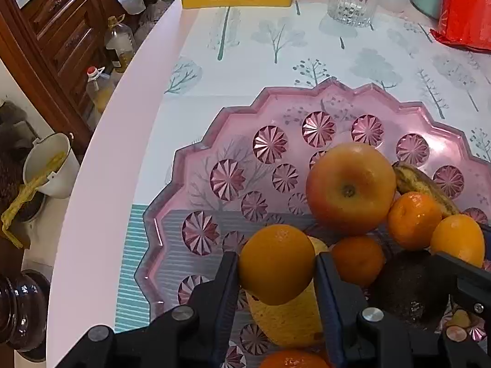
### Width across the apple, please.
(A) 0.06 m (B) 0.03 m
(A)

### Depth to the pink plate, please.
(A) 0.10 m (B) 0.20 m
(B)

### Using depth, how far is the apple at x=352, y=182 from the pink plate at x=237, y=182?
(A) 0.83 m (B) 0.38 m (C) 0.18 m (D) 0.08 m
(D)

